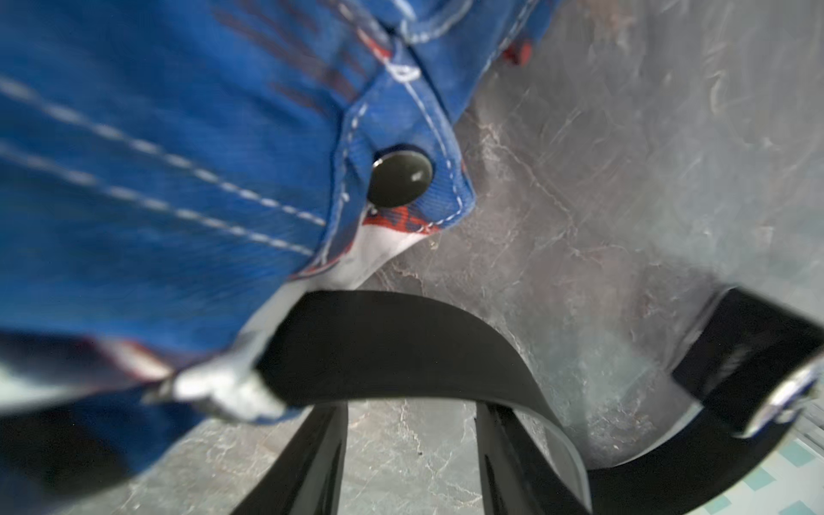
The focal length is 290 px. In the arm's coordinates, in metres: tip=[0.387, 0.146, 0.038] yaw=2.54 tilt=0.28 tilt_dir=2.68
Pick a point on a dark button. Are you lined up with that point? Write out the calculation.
Dark button: pixel (401, 170)
Spot straight below the gripper: (390, 356)
Gap right in the picture: about 0.000 m
Gap up in the picture: about 0.074 m
Picture right, in the arm's axes = (cos(yaw), sin(yaw)) = (cos(2.54), sin(2.54)) = (-0.824, 0.566)
Picture up, in the arm's axes = (-sin(yaw), cos(yaw)) = (-0.566, -0.824)
Move = gap right * picture right + gap up * picture up = 0.000 * (-0.824, 0.566) + 0.074 * (-0.566, -0.824) = (-0.042, -0.061) m
New position = tip + move = (0.387, 0.146) + (-0.042, -0.061) = (0.345, 0.085) m
Distance to move = sqrt((-0.042)^2 + (-0.061)^2) = 0.074 m
Lined up (within 0.02 m)? 0.074 >= 0.02, so no
